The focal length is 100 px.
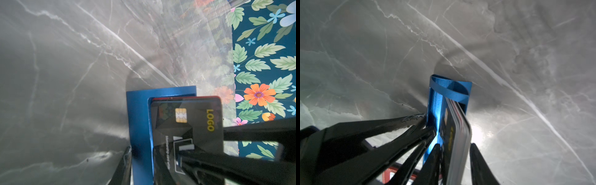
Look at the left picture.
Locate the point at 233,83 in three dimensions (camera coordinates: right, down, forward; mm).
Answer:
(355, -34, 407)

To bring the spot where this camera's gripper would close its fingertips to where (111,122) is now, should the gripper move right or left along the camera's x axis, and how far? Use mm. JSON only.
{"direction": "left", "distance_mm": 27}

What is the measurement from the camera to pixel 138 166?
0.300 feet

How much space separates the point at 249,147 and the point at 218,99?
0.615m

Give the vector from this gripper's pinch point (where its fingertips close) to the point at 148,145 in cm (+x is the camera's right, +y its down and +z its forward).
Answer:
(0.3, -1.0, -1.0)

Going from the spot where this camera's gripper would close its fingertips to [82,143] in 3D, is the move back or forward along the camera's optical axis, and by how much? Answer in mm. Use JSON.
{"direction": "back", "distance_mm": 22}

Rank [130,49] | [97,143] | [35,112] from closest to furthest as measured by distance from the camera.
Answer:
[35,112]
[97,143]
[130,49]

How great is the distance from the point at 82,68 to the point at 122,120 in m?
0.051

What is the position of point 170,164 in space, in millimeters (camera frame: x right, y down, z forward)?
(21, 55, 84)

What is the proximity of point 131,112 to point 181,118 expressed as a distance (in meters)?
0.042

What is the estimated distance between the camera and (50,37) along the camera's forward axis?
0.206ft

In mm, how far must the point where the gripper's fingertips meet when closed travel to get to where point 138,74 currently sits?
68

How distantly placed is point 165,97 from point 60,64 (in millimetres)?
77

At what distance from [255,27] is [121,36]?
58.3 centimetres

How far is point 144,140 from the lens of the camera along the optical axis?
0.286 ft

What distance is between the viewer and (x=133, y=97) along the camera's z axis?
9.2cm

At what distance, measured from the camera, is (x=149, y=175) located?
84 mm

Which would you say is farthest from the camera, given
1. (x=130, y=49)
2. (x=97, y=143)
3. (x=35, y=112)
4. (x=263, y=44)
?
(x=263, y=44)

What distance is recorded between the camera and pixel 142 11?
11.1cm

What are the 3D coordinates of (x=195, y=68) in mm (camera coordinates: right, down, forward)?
(94, -41, 189)

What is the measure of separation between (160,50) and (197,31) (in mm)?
126

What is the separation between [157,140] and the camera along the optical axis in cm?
8.9

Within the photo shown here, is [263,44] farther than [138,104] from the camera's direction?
Yes

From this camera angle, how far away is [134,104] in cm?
9.2

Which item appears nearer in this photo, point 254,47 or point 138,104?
point 138,104

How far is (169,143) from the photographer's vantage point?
0.279ft

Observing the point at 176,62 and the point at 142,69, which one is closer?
the point at 142,69
